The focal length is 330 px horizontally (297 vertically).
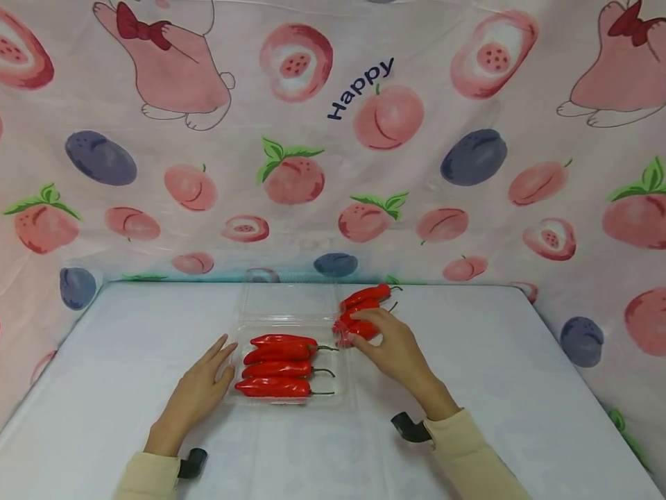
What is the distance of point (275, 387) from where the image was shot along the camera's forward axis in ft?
1.842

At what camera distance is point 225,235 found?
0.653m

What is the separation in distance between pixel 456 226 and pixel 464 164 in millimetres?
150

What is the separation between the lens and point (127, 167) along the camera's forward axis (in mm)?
517

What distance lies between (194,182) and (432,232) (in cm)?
45.8

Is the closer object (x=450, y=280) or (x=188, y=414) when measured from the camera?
(x=188, y=414)

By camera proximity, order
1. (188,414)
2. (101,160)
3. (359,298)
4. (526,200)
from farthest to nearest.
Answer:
(359,298) → (526,200) → (101,160) → (188,414)

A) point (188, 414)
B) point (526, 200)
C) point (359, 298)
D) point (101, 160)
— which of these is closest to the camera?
point (188, 414)

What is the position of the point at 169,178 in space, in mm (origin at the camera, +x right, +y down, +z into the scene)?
(-277, -135, 543)

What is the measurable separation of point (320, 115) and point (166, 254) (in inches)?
17.87

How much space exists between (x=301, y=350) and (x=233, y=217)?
29.7cm

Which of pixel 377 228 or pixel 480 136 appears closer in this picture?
pixel 480 136

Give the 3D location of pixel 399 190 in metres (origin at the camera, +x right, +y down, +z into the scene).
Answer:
(0.115, -0.116, 0.597)

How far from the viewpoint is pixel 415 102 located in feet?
1.610

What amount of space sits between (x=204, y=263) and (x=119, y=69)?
0.445 m

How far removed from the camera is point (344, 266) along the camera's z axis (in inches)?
30.84

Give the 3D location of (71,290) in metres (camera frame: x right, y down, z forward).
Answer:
(-0.544, 0.093, 0.648)

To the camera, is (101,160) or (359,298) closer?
(101,160)

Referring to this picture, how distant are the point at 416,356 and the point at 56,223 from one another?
68.0 centimetres

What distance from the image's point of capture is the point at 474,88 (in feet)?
1.528

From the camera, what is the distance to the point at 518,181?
24.09 inches

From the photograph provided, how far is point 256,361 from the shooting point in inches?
23.80

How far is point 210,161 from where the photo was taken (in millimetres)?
521
